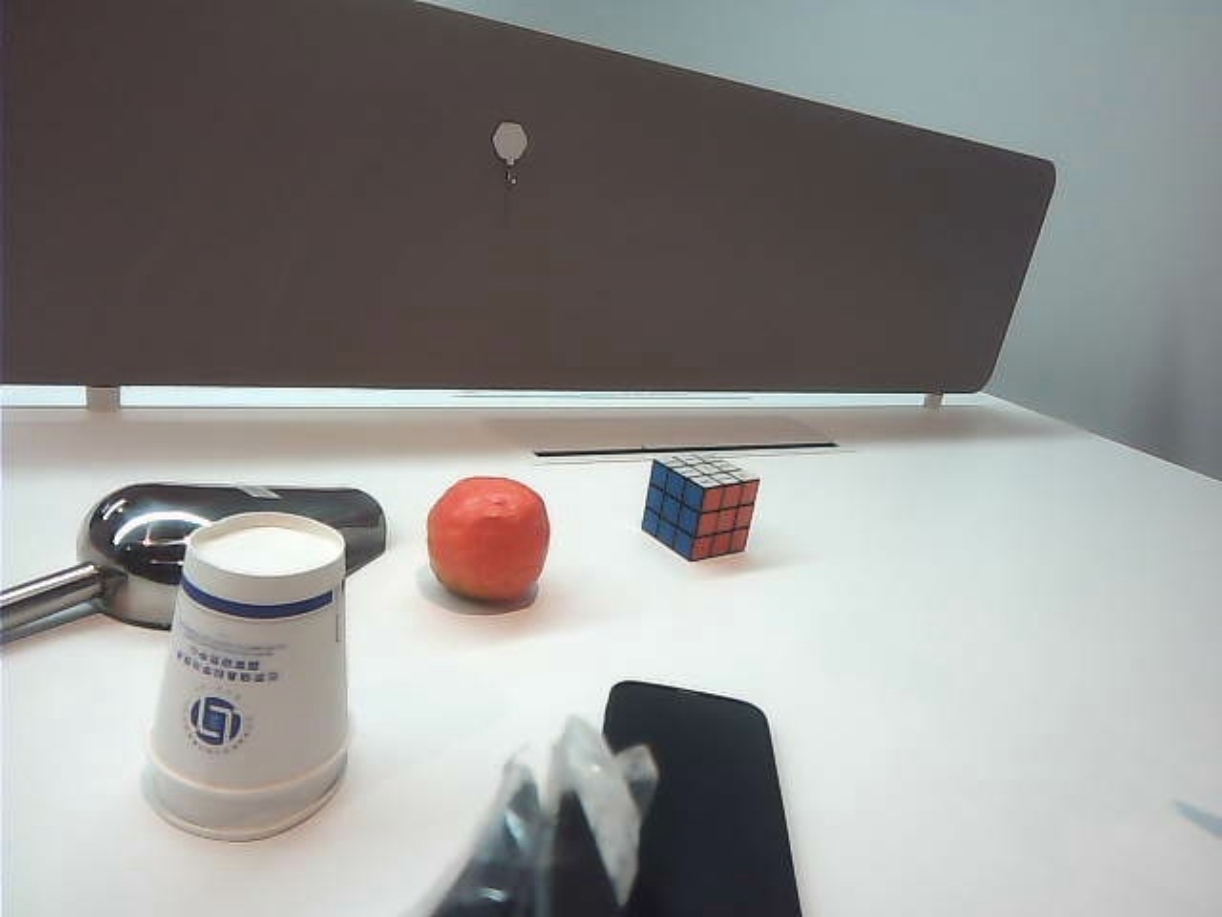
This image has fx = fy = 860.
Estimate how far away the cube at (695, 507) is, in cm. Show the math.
True span ≈ 7.8 cm
Edges: (645, 498), (750, 517)
Apparent span = √((750 − 645)² + (517 − 498)²) = 107 px
Depth = focal length × true span ÷ apparent span = 860 × 7.8 ÷ 107 = 62.7 cm
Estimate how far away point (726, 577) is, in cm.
59.7
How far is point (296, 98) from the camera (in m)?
0.665
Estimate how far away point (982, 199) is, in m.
1.083
